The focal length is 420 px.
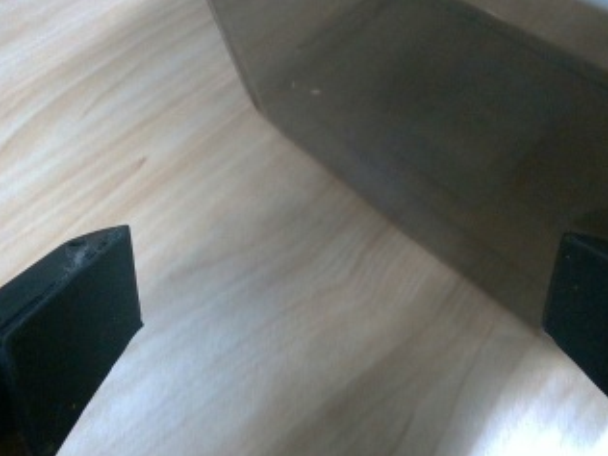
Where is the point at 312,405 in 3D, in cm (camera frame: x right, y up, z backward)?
(0.3, -5.9, -14.0)

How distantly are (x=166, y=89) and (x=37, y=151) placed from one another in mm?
69

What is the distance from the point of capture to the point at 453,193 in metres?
0.129

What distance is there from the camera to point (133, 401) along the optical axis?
0.146m

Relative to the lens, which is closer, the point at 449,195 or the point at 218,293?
the point at 449,195

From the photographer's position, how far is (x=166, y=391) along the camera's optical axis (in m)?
0.146

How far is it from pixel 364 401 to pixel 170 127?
0.149m

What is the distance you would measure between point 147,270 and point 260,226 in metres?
0.049

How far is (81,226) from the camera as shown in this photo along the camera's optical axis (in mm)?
180

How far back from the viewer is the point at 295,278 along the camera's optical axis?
0.161 meters

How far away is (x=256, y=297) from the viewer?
158mm

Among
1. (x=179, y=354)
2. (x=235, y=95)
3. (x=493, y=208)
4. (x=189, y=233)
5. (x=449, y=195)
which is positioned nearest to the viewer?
(x=493, y=208)

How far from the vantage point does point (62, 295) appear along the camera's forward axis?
0.219 ft

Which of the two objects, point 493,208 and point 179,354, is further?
point 179,354

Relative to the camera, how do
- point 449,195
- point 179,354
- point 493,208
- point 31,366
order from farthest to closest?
1. point 179,354
2. point 449,195
3. point 493,208
4. point 31,366

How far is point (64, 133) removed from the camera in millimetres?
205

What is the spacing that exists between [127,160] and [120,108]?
0.034 metres

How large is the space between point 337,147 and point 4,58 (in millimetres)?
206

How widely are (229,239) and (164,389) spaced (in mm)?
61

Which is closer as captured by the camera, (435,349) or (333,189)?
(435,349)

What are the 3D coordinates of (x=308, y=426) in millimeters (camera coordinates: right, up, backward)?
(2, -65, -137)

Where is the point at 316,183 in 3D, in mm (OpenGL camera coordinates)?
(5, 19, -179)

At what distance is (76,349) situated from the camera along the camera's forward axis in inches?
2.75
